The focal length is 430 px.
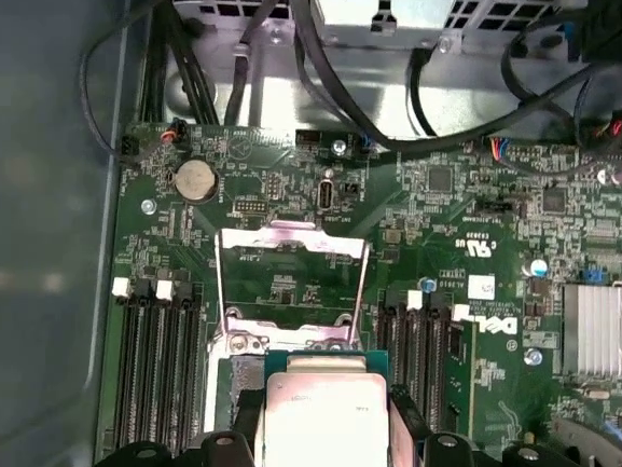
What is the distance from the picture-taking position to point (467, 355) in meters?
0.19

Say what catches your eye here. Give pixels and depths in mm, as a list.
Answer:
- cpu cover (288, 234): 214 mm

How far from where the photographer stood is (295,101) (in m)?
0.23

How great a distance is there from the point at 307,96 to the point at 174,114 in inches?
2.96

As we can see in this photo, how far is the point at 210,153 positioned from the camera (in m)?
0.22

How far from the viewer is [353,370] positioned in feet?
0.50

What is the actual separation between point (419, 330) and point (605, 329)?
8.6 centimetres

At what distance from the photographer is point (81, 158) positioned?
18.4 cm

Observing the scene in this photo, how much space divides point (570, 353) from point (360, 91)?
169mm

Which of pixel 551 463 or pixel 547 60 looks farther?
pixel 547 60

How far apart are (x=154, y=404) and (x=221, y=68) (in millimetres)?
181

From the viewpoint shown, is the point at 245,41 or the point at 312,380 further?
the point at 245,41

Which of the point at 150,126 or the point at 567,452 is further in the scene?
the point at 150,126

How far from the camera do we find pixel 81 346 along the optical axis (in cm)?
19.2

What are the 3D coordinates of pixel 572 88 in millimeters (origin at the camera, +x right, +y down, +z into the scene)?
(135, -75, 221)

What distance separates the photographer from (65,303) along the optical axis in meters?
0.18

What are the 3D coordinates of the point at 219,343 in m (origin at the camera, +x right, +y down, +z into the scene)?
(-0.045, 0.053, 0.207)

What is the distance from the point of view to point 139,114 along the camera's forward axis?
231 mm
